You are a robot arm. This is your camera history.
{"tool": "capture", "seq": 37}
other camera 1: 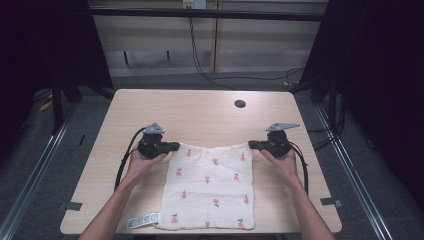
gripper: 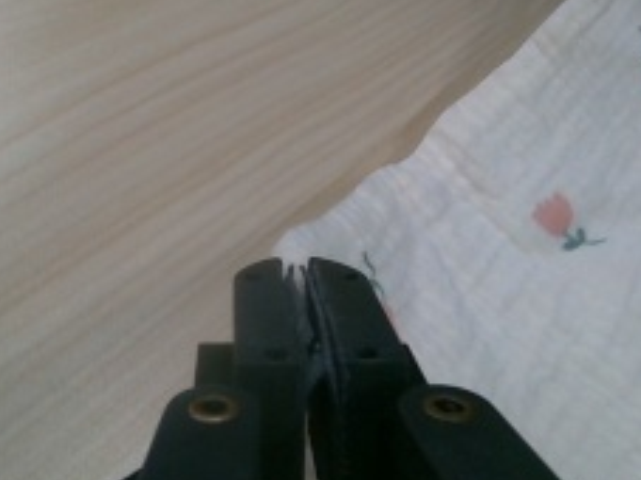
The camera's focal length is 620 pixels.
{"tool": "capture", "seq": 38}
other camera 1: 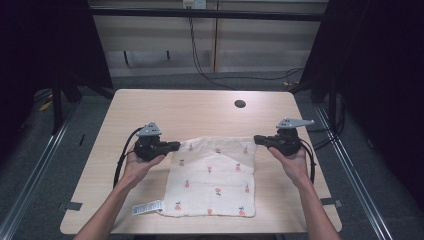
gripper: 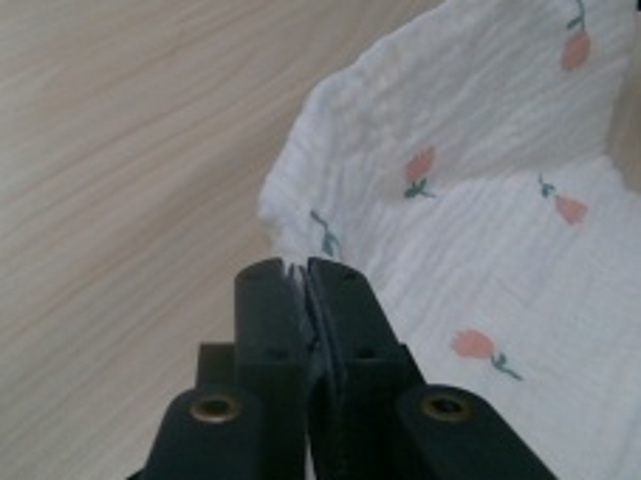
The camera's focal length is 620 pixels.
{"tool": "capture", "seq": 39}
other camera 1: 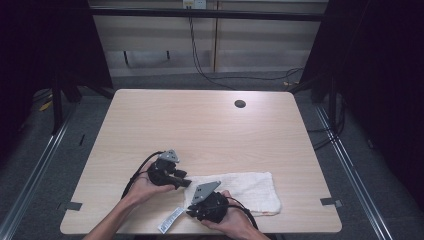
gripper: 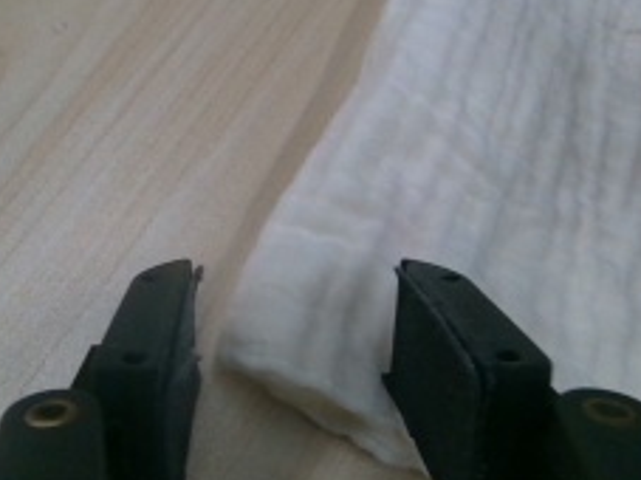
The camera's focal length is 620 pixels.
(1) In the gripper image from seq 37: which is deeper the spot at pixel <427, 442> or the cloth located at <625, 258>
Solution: The cloth located at <625, 258>.
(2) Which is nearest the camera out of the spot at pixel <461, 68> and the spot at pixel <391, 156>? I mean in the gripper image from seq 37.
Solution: The spot at pixel <391, 156>.
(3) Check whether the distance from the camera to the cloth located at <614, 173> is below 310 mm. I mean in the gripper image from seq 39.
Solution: Yes.
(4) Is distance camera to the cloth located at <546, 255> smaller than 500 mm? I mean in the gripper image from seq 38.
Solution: Yes.
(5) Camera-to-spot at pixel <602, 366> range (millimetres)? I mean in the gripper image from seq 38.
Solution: ~239 mm.
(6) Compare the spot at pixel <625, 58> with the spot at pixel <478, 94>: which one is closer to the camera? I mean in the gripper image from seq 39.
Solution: The spot at pixel <478, 94>.
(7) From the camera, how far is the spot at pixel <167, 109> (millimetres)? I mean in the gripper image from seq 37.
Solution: ~208 mm.
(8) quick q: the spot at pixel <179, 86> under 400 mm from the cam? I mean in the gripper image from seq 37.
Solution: Yes.
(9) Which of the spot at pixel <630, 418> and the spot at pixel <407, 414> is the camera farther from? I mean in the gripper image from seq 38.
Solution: The spot at pixel <630, 418>.
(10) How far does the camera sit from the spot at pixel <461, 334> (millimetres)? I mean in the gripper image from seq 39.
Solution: ~80 mm.
